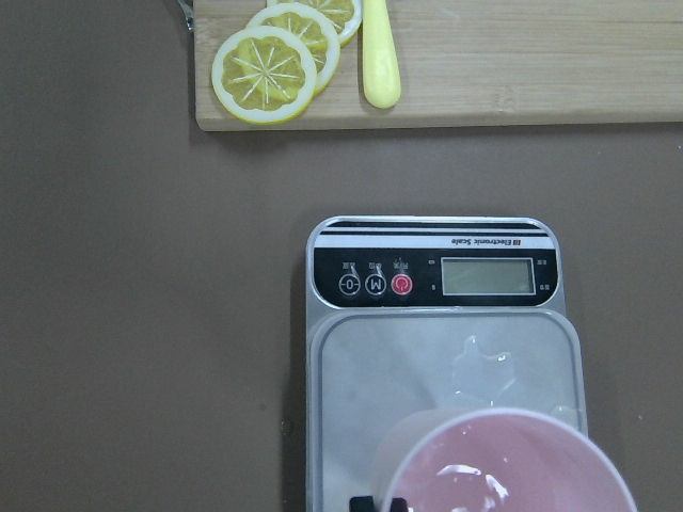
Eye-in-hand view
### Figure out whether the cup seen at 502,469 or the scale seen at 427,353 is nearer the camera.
the cup

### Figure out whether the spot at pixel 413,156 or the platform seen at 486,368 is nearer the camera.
the platform seen at 486,368

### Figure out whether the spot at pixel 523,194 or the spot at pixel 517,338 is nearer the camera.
the spot at pixel 517,338

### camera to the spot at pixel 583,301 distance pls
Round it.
12 inches

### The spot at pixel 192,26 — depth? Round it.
12 inches

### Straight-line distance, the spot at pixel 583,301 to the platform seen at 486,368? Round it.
4 inches

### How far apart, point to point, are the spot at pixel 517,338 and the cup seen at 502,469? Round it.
3 inches

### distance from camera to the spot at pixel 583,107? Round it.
12 inches

